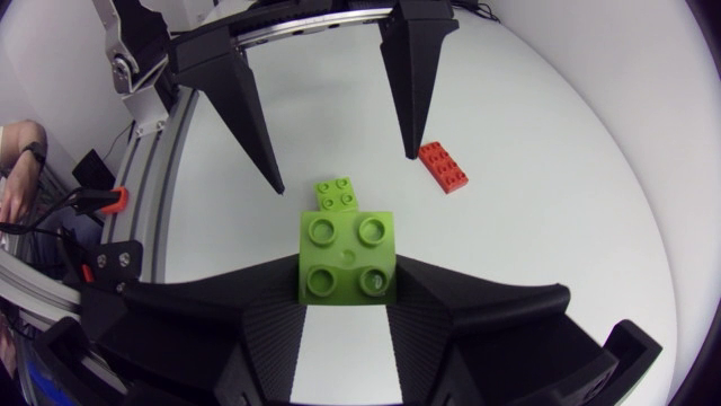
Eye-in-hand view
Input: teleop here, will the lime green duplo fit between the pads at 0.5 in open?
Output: No.
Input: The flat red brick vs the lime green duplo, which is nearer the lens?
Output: lime green duplo
